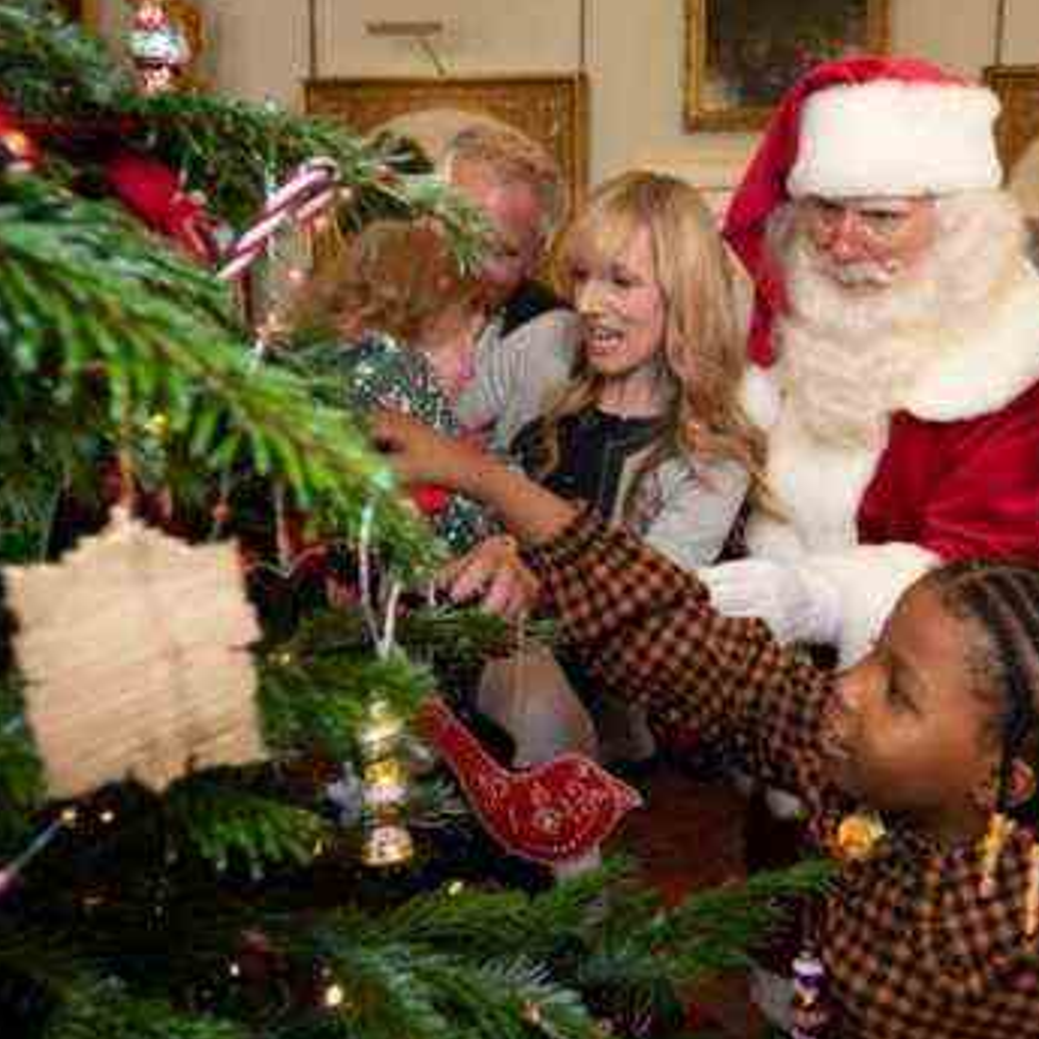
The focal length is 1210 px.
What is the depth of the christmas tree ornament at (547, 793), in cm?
136.1
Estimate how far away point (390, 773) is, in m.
0.926
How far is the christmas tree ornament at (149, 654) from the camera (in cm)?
50.8
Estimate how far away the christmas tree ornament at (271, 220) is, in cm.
66.0
